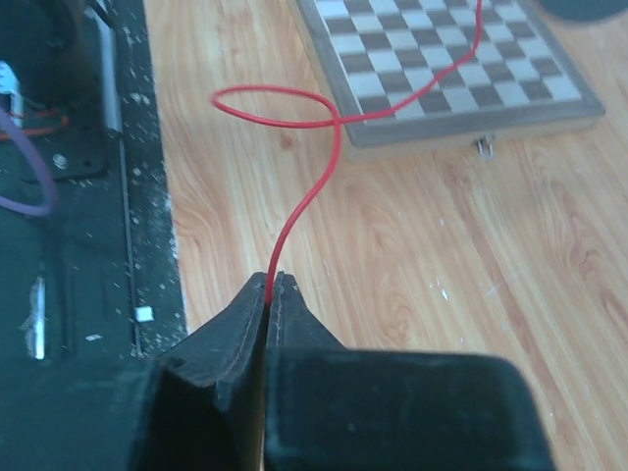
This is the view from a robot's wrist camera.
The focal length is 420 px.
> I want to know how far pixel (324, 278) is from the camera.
34.9 centimetres.
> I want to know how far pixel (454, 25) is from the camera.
48.5 centimetres.
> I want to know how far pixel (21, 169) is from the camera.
33.5 centimetres.
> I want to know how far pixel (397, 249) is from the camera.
37.3 centimetres.
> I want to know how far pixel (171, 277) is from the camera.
33.1 centimetres.
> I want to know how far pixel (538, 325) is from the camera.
36.3 centimetres.
